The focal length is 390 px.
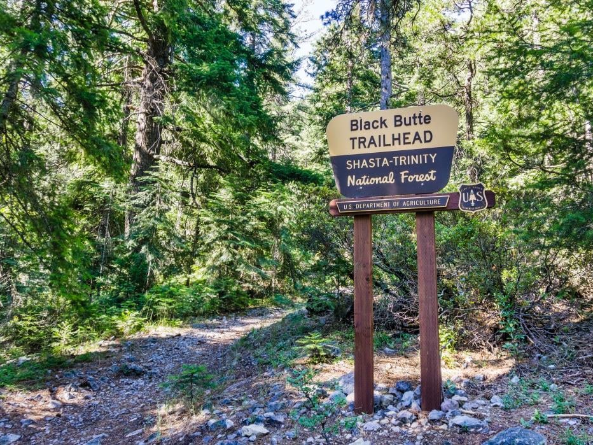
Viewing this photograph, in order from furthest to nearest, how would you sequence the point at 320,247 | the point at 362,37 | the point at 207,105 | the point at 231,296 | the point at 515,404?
the point at 231,296
the point at 207,105
the point at 362,37
the point at 320,247
the point at 515,404

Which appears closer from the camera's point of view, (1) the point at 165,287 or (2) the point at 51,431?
(2) the point at 51,431

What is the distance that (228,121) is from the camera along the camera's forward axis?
11.1m

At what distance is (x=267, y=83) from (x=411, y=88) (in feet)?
17.9

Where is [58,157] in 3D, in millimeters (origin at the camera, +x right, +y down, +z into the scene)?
(-6633, -1812, 10658)

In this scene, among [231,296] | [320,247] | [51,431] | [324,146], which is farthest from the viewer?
[324,146]

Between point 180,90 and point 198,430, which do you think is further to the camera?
point 180,90

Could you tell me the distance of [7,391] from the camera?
564 cm

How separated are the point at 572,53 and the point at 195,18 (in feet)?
31.0

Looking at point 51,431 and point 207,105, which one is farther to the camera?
point 207,105

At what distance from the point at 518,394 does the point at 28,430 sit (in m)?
5.91

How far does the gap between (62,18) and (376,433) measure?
7088 mm

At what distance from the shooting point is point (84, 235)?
6.89 m

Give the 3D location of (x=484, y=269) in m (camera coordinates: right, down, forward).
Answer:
(2.89, 0.72, 5.98)

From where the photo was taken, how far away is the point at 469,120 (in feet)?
40.5

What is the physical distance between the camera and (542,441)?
3.08 metres

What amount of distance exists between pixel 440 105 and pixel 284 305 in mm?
10562

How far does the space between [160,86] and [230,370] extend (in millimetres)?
9385

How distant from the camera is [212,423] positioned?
14.5 feet

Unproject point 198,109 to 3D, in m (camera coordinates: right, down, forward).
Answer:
(-2.87, -3.32, 11.26)

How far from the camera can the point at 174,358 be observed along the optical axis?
321 inches

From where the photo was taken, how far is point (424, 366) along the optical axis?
13.8 ft

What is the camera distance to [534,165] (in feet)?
21.9
